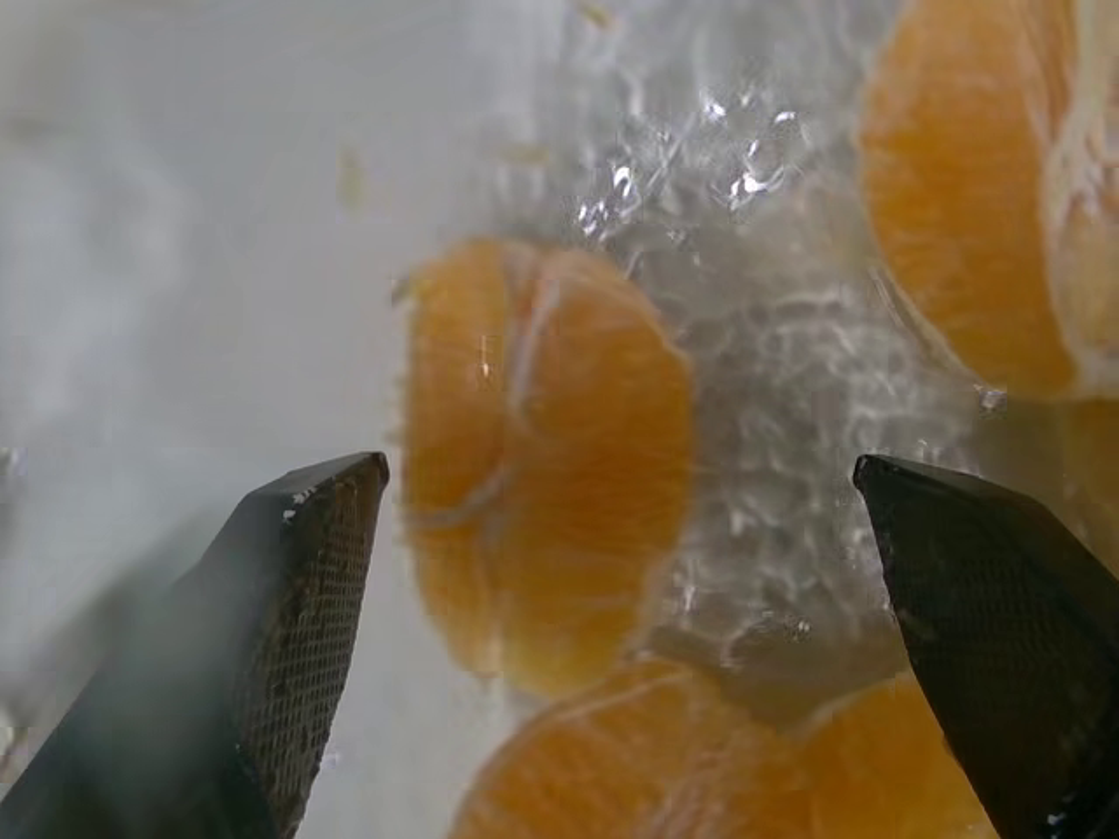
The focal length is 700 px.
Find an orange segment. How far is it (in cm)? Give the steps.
Location: (549, 394)
Edges: (538, 692), (555, 252)
Size in pixels = sqrt((555 - 538)^2 + (692 - 252)^2) = 440 px
Real size: about 6.6 cm
Distance = focal length * real size / size in pixels = 700 * 6.6 / 440 = 10.5 cm
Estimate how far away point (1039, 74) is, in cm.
7.7
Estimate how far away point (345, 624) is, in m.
0.09
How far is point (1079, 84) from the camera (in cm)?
7.5
